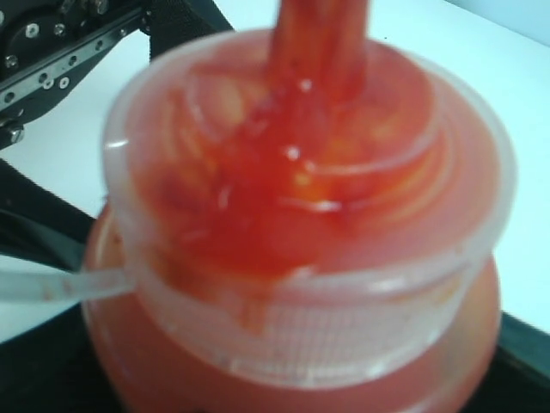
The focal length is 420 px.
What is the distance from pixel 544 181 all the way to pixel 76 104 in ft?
1.169

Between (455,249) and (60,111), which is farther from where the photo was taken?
(60,111)

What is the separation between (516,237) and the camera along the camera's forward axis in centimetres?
26.1

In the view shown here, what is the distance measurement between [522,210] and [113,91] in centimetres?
32.2

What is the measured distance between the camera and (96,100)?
0.351 m

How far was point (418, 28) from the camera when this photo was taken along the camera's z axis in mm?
460

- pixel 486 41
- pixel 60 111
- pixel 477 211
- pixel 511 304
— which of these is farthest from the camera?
pixel 486 41

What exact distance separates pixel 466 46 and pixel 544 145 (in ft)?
0.509

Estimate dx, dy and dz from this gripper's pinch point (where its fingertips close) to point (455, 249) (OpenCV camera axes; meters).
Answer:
(0.104, 0.001, 0.127)

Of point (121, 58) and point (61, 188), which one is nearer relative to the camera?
point (61, 188)

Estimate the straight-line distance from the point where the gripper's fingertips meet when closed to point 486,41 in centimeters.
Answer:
42.8

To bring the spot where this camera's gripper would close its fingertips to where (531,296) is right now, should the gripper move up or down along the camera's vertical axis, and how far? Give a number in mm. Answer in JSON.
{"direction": "down", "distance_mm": 25}

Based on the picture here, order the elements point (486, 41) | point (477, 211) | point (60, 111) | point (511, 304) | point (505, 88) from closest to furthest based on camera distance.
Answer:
point (511, 304), point (477, 211), point (60, 111), point (505, 88), point (486, 41)

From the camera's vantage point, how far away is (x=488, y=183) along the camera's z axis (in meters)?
0.290

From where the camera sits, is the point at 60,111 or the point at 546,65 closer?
the point at 60,111

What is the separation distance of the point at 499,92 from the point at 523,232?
0.536ft

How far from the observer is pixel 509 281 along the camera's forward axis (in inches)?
9.40

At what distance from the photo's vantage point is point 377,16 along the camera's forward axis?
1.568 ft

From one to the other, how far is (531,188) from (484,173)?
3.1cm

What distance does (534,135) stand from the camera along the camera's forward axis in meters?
0.332

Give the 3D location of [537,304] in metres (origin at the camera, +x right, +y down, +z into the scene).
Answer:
(0.141, 0.062, 0.229)

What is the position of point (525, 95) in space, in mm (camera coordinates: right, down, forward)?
(218, -81, 371)

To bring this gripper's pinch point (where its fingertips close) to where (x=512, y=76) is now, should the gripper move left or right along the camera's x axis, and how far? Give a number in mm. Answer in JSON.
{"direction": "right", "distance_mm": 218}

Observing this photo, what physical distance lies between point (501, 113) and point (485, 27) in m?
0.161

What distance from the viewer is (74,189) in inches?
11.01

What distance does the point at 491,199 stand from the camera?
279 millimetres

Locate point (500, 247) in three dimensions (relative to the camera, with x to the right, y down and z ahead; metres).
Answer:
(0.135, 0.035, 0.255)
